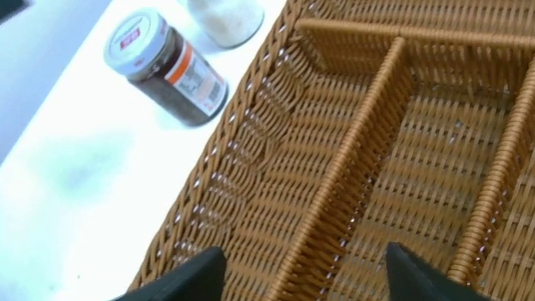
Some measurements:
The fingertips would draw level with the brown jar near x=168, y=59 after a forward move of 21.9 centimeters.
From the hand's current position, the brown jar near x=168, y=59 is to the left.
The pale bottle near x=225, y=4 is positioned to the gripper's left.
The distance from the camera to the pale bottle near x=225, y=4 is 36.8 centimeters.
